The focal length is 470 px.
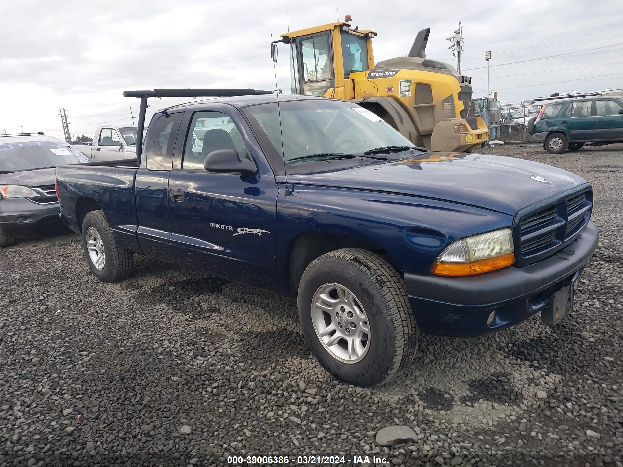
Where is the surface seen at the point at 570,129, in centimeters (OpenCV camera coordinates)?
(852, -343, 1561)

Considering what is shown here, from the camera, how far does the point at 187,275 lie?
522 centimetres

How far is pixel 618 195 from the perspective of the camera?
8.05m

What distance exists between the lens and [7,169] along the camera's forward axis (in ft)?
25.3

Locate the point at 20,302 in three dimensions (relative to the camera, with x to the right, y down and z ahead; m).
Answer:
(-2.85, 0.68, 4.66)

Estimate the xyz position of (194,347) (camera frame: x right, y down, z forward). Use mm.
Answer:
(-866, 841, 3502)

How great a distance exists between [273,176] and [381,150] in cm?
95

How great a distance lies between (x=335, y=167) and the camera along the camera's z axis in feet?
10.8

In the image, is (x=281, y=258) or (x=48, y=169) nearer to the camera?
(x=281, y=258)

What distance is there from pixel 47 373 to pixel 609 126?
55.1 feet

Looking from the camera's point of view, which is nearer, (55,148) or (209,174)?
(209,174)

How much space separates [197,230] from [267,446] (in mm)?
1843

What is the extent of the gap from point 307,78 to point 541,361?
8.82m

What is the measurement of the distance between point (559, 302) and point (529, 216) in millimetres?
650

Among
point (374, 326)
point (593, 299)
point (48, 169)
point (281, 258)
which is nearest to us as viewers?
point (374, 326)

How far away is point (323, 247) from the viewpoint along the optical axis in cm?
315

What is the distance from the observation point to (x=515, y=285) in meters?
2.41

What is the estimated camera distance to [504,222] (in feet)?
7.91

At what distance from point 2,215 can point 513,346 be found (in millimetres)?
7013

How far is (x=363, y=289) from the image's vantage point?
8.54ft

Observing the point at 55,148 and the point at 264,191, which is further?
the point at 55,148

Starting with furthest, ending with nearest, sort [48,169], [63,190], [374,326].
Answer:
[48,169], [63,190], [374,326]

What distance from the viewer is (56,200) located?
7.29 meters
